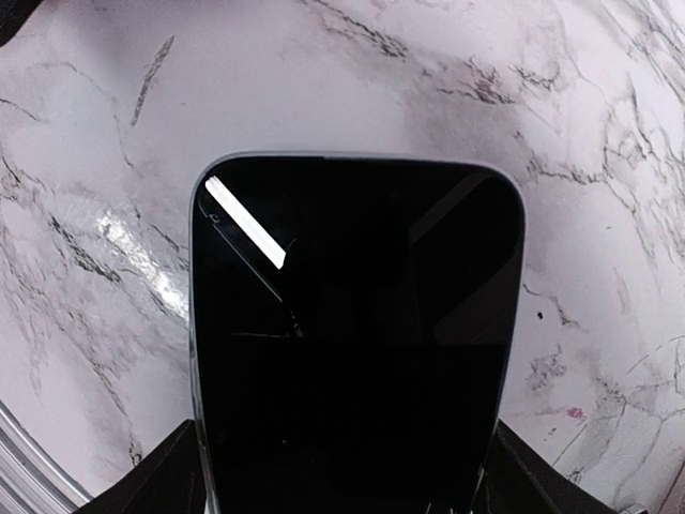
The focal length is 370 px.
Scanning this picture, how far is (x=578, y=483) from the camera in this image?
108mm

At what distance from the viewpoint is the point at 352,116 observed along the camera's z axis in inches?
3.66

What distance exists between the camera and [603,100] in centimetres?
9.9

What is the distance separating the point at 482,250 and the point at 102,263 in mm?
98

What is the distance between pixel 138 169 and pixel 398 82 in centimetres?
7.5

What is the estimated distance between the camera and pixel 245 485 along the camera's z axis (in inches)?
3.27

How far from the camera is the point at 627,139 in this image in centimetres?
10.1

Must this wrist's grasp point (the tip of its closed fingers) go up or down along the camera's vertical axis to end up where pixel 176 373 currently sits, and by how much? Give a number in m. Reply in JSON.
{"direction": "up", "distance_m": 0.019}

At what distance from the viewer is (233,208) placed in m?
0.07

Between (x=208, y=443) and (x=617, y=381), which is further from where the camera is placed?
(x=617, y=381)

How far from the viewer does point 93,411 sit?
0.09 meters

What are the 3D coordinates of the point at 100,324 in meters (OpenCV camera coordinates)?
(-0.067, 0.020, 0.091)

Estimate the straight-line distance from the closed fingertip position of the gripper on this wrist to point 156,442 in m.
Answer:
0.06

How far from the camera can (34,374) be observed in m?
0.09

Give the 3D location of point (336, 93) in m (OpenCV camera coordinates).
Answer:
(0.001, -0.043, 0.092)

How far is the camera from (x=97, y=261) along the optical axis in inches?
3.53

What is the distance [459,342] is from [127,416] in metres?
0.10

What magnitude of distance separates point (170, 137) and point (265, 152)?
2.7 cm

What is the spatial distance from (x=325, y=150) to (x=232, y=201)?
31 millimetres

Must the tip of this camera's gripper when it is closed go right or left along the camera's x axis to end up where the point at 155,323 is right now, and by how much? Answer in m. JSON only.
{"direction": "left", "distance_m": 0.050}

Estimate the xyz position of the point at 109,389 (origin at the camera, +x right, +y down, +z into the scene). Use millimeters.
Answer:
(-67, 41, 92)

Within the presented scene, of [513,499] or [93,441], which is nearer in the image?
[513,499]

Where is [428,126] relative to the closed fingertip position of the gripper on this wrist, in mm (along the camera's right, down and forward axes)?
(25, -87, 1)

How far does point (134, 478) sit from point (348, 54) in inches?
4.61
